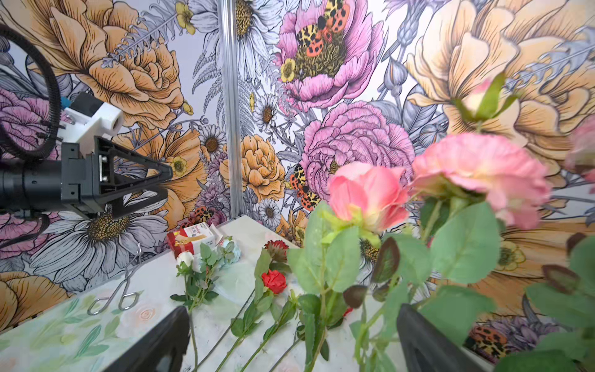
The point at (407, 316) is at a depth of 3.4 in.
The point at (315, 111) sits 23.7 in from the camera.
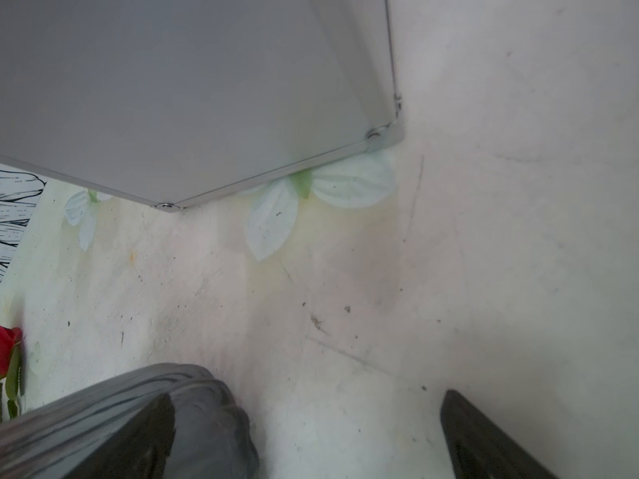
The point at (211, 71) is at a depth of 2.9 in.
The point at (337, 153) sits 4.7 in from the camera.
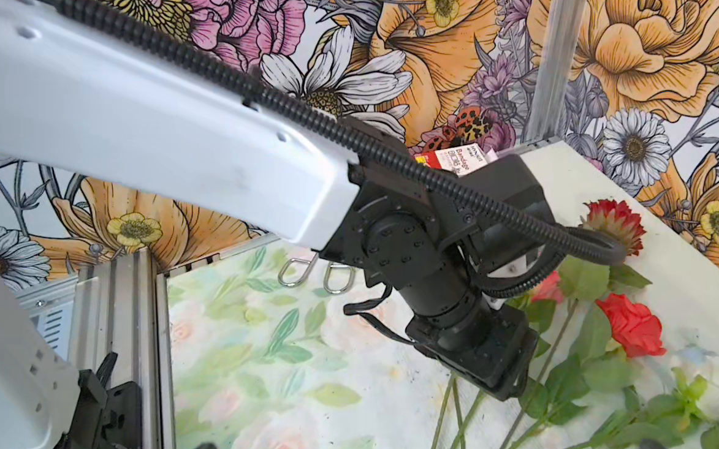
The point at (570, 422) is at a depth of 15.8 in.
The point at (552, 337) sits 18.5 in from the camera.
